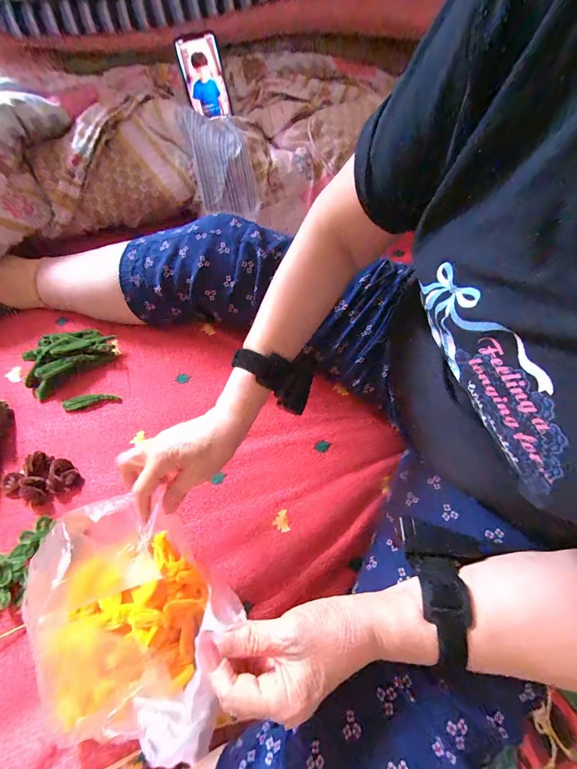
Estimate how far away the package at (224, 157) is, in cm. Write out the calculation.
Edges: (190, 108), (215, 213)
Physical size ≈ 17.8 cm
Apparent size = √((215 − 190)² + (213 − 108)²) = 108 px
Focal length ≈ 320 px
Distance = focal length × physical size ÷ apparent size = 320 × 17.8 ÷ 108 = 52.7 cm
